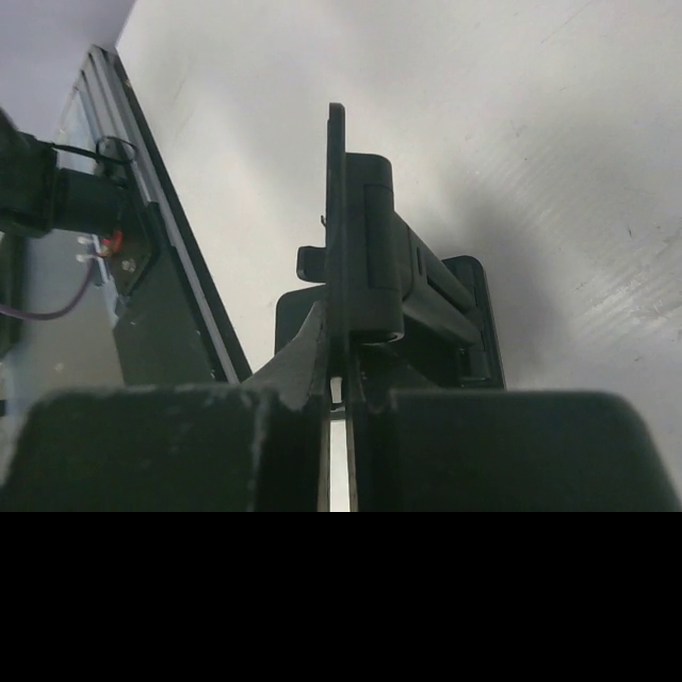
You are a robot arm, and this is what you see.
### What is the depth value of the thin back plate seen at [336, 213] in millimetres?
98

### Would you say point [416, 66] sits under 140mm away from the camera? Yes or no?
no

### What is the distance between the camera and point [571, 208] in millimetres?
176

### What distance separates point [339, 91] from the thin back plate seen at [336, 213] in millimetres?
203

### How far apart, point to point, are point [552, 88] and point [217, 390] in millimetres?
206

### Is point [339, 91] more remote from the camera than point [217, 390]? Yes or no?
yes

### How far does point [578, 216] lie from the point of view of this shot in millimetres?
175

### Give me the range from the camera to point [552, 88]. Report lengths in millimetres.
187

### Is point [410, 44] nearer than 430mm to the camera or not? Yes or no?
yes

